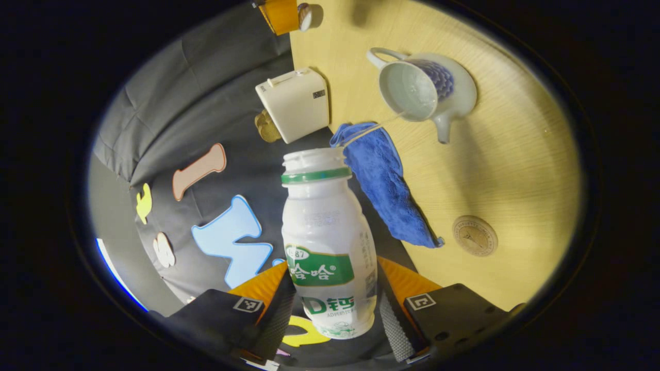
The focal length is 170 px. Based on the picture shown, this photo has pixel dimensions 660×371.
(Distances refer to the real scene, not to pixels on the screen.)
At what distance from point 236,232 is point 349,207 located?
427mm

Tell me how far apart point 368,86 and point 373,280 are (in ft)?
0.927

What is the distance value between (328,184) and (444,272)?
1.737ft

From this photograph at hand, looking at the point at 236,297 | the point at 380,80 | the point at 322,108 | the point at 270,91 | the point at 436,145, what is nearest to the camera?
the point at 236,297

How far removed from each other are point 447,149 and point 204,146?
56.3 centimetres

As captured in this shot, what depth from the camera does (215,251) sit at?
15.02 inches

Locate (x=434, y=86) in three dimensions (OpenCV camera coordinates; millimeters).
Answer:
(60, -66, 61)

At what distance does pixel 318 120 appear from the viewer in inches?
15.51

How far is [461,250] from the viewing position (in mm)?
234

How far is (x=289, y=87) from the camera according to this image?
26.9 centimetres

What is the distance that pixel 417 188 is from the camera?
0.285 m

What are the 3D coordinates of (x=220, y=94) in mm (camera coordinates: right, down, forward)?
(-284, -277, 286)

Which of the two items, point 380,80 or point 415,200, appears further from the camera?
point 415,200

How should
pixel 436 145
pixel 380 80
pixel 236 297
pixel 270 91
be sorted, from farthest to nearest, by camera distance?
pixel 270 91
pixel 436 145
pixel 380 80
pixel 236 297

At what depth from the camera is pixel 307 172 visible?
0.082m

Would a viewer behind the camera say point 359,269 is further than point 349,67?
No

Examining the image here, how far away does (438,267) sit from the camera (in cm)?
35.4

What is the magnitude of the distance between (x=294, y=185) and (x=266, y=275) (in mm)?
80

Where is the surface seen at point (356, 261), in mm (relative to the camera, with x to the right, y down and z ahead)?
(15, 49, 84)

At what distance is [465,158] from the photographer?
14.9cm

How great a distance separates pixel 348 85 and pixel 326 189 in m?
0.271

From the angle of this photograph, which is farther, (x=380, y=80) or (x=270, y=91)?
(x=270, y=91)

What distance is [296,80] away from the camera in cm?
26.8
